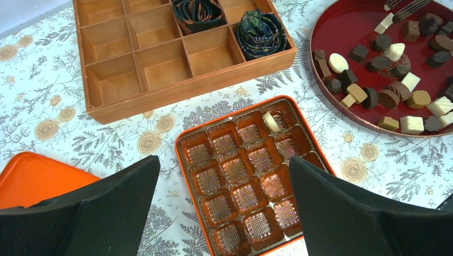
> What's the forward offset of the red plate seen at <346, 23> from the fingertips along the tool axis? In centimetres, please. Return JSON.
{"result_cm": 36.6}
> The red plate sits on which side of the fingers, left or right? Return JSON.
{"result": "right"}
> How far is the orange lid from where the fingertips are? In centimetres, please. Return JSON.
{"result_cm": 36.5}
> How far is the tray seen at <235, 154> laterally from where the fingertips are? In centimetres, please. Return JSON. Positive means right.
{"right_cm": 1.4}
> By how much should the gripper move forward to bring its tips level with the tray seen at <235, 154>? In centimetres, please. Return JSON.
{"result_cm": 11.2}
